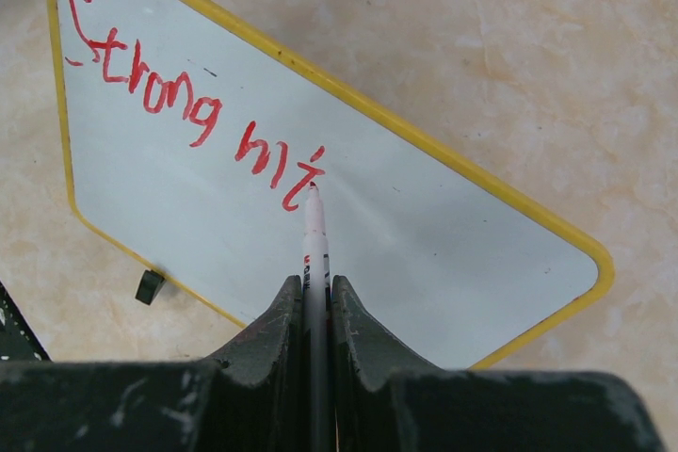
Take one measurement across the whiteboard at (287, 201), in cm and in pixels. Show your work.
Actual size: about 29.9 cm
Edge pixels: (54, 58), (520, 345)
Size in the image = sqrt((520 - 54)^2 + (345 - 58)^2) = 547 px
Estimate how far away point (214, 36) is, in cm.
17.7
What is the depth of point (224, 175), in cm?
22.8
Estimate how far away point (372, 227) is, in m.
0.21
